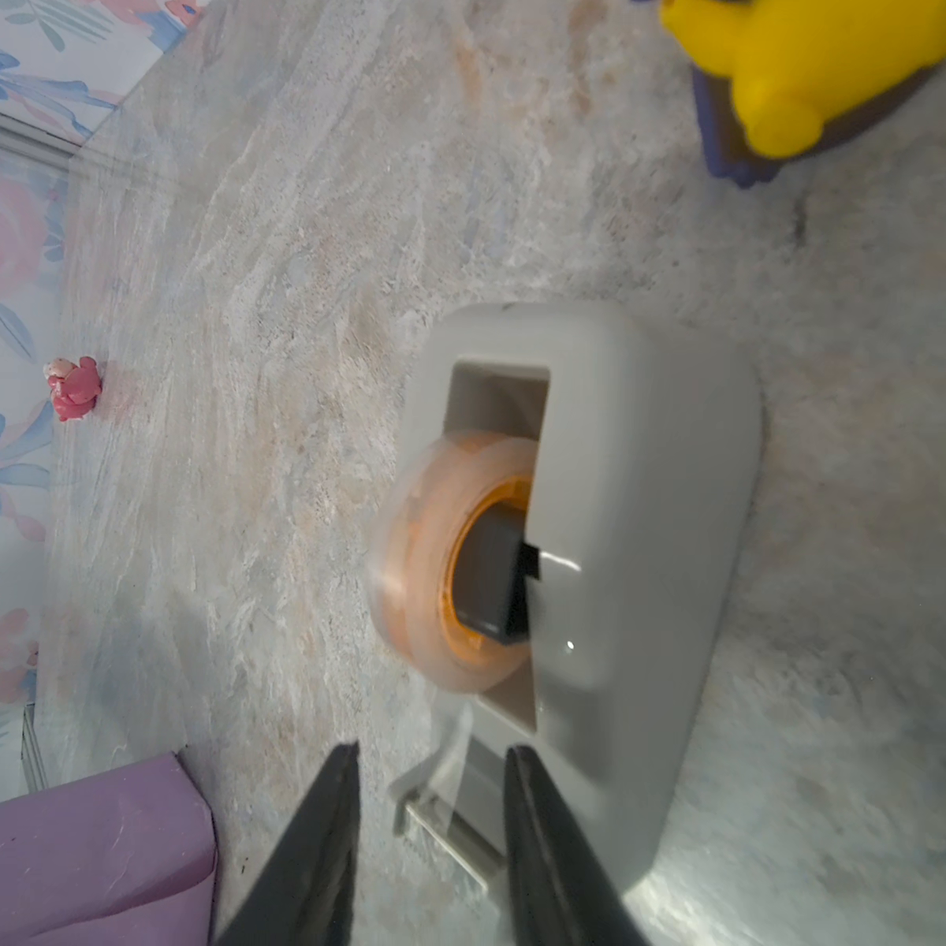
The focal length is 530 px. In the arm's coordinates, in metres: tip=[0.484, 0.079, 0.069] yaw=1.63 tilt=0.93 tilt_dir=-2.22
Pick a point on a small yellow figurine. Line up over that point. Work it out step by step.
Small yellow figurine: pixel (810, 57)
Going straight down, the gripper lands at: (504, 737)
Gap right in the image ≈ 0.057 m
Gap up in the image ≈ 0.107 m
Image right, in the arm's axes = (cos(yaw), sin(yaw)) = (cos(1.63), sin(1.63)) = (-0.059, 0.998)
Image up, in the arm's axes = (-sin(yaw), cos(yaw)) = (-0.998, -0.059)
Move = gap right * image right + gap up * image up = 0.057 * (-0.059, 0.998) + 0.107 * (-0.998, -0.059) = (-0.110, 0.051) m
Goal = tip + move = (0.484, 0.079) + (-0.110, 0.051) = (0.374, 0.130) m
Distance to move = sqrt((-0.110)^2 + 0.051^2) = 0.121 m
Lined up already (within 0.02 m)? 0.121 >= 0.02, so no
